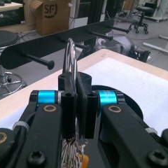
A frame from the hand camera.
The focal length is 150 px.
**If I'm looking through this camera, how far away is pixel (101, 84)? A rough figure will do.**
18 in.

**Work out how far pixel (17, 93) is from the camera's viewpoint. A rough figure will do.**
15 in.

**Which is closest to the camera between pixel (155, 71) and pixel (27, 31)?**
Pixel (155, 71).

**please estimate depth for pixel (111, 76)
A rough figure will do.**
20 in.

